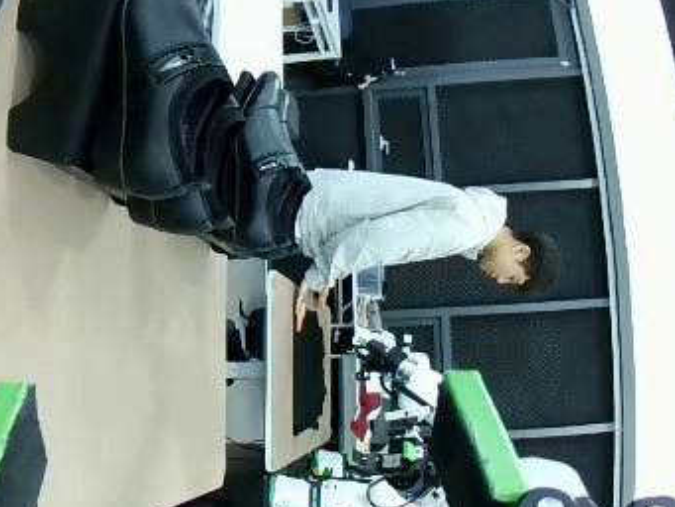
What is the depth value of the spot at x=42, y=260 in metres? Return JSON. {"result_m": 0.63}
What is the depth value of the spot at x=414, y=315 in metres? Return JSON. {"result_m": 5.35}
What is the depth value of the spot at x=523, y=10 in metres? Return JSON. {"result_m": 5.41}
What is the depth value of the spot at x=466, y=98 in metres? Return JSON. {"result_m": 5.46}
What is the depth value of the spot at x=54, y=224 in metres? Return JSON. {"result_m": 0.66}
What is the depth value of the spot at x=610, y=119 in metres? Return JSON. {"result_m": 4.75}
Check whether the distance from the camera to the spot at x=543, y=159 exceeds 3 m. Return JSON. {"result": true}
